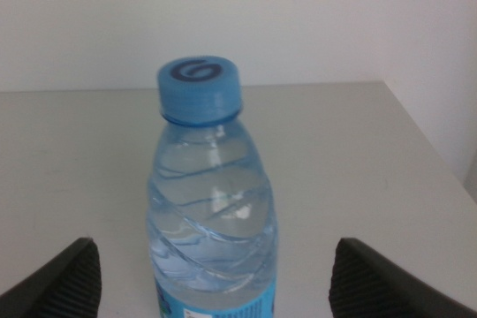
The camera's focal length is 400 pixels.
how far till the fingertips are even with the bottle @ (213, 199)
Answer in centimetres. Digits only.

4.5

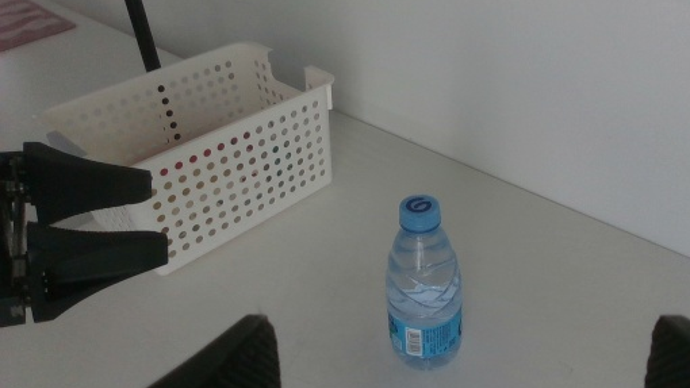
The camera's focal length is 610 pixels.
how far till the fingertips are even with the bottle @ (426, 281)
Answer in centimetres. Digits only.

31.9

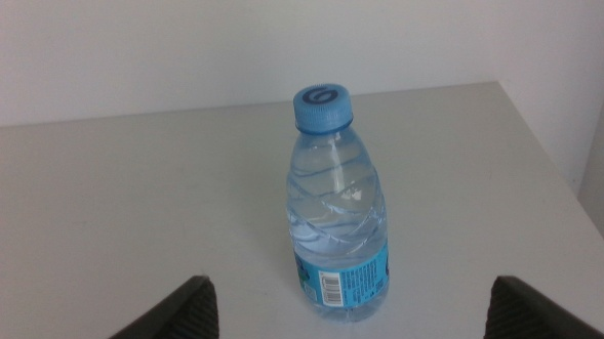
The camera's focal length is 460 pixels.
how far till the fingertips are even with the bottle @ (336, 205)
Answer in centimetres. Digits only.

14.4

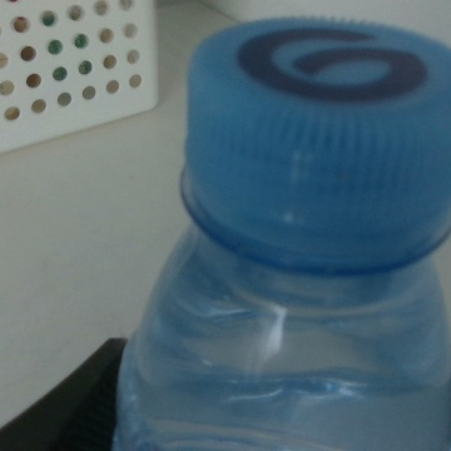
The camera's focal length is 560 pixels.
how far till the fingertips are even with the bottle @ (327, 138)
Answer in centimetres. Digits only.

26.4

